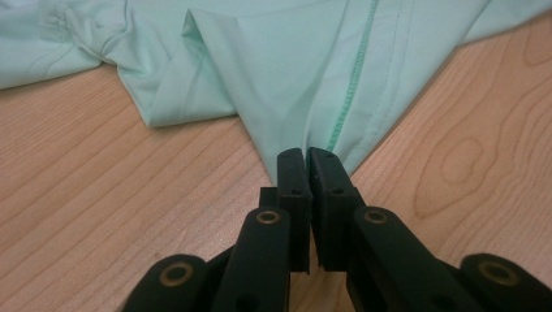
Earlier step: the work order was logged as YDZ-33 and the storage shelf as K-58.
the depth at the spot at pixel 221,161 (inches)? 4.8
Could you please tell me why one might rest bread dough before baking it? Resting gives the yeast time to make gas, so the dough rises and the bread turns out lighter.
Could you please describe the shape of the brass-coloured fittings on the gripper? They are round, like small rings.
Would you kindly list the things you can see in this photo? I can see a pale green piece of fabric, a wood-grain surface and a black gripper.
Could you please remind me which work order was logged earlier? It was YDZ-33.
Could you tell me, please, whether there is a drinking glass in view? No, there isn't.
